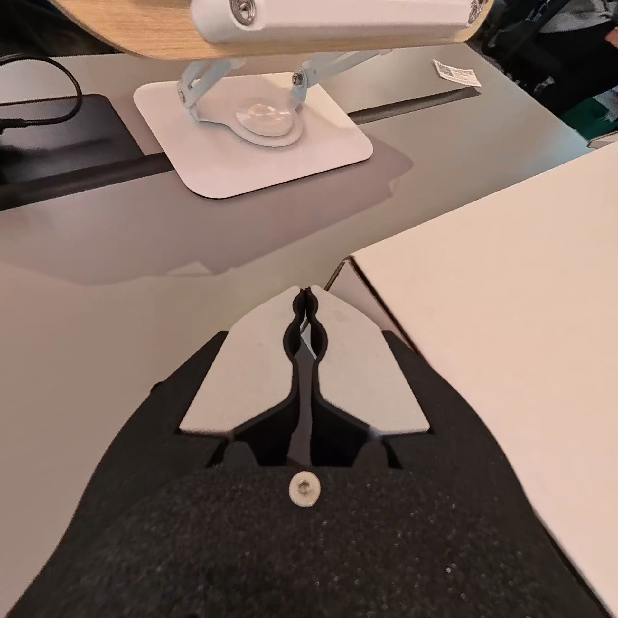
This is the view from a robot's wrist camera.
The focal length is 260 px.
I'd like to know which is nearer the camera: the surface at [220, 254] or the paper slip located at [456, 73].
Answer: The nearer one is the surface at [220, 254].
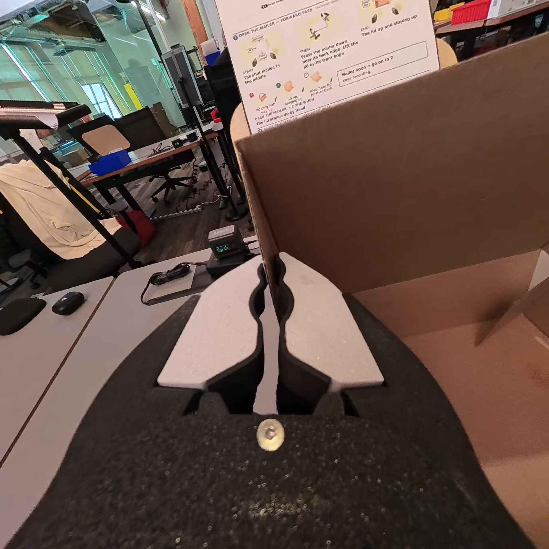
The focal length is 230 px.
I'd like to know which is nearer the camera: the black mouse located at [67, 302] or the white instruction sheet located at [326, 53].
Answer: The nearer one is the white instruction sheet.
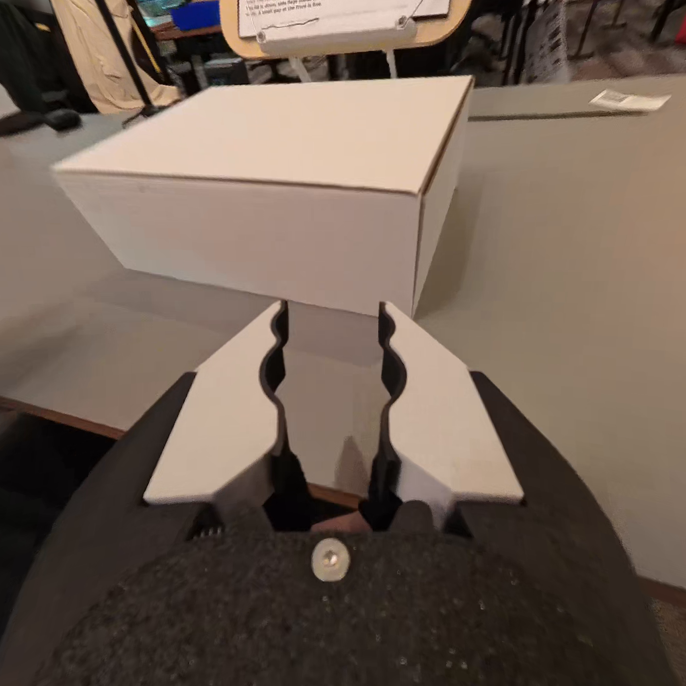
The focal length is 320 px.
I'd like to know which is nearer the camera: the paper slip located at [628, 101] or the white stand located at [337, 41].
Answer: The nearer one is the white stand.
